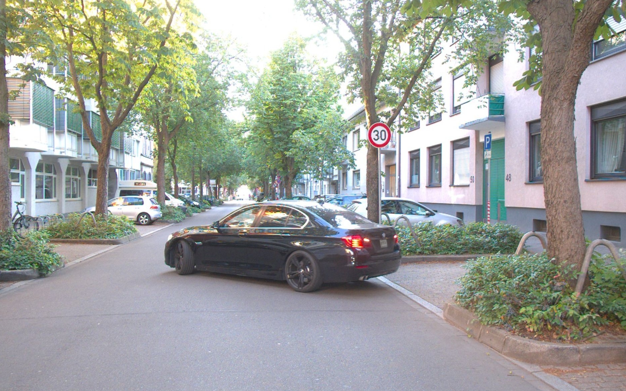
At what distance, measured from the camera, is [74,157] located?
3016cm

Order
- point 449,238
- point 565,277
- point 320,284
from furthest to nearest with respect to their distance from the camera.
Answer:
point 449,238 > point 320,284 > point 565,277

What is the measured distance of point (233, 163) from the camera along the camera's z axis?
78243 millimetres

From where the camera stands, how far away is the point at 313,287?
862cm

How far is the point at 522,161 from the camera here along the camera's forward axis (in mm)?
17982

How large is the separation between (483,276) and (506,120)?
14.0 m

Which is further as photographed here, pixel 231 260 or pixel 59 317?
pixel 231 260

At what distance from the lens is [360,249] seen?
27.5 ft

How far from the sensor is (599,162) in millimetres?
14515

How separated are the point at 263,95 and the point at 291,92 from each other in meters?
2.01

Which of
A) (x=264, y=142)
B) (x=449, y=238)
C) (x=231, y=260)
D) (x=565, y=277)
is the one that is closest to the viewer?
(x=565, y=277)

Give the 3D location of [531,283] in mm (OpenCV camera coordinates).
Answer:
(2541, 976, 6254)

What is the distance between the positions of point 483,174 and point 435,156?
6.20m

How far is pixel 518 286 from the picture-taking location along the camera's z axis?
224 inches

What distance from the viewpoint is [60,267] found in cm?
1112

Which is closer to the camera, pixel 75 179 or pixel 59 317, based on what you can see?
pixel 59 317

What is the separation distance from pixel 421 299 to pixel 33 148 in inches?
853

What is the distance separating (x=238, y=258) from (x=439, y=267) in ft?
14.8

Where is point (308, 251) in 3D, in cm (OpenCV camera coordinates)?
(-7, 86, 875)

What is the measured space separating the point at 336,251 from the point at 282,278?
43.5 inches

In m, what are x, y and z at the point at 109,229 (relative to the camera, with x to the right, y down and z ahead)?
(-6.75, 1.06, 17.93)

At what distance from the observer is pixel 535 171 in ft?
57.7

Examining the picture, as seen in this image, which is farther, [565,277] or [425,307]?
[425,307]
